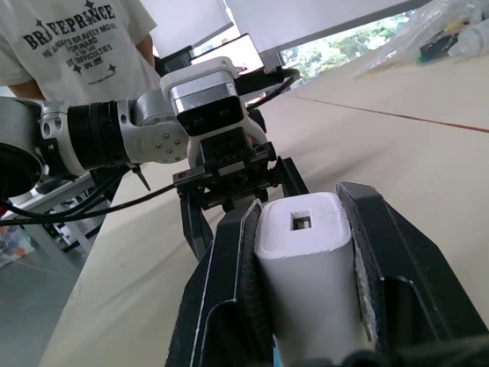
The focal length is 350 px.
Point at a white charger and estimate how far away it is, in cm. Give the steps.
Position in the image: (306, 278)
Opposite edges: (268, 286), (354, 272)
Size in pixels = sqrt((354 - 268)^2 + (286 - 272)^2) = 87 px
True size: about 1.9 cm
Depth = focal length * true size / size in pixels = 350 * 1.9 / 87 = 7.6 cm
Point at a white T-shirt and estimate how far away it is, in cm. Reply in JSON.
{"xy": [74, 31], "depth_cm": 104.3}
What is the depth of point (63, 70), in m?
1.07
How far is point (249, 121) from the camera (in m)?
0.24
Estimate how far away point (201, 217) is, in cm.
22.6
